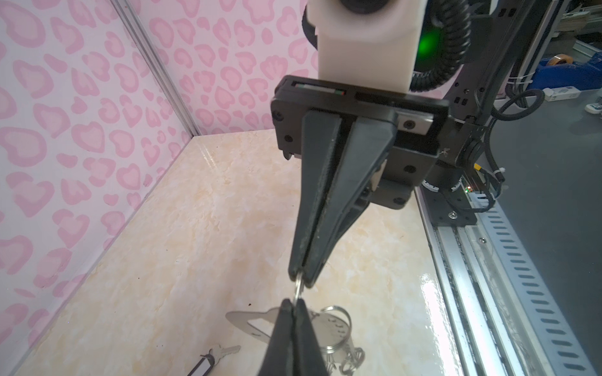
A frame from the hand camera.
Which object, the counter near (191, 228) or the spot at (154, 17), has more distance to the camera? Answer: spot at (154, 17)
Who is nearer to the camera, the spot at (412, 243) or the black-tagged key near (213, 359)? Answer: black-tagged key near (213, 359)
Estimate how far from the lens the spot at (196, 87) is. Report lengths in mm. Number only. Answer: 733
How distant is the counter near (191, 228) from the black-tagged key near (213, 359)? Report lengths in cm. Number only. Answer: 27.2
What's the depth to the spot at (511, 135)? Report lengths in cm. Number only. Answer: 51.9
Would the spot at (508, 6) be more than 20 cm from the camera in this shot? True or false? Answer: true
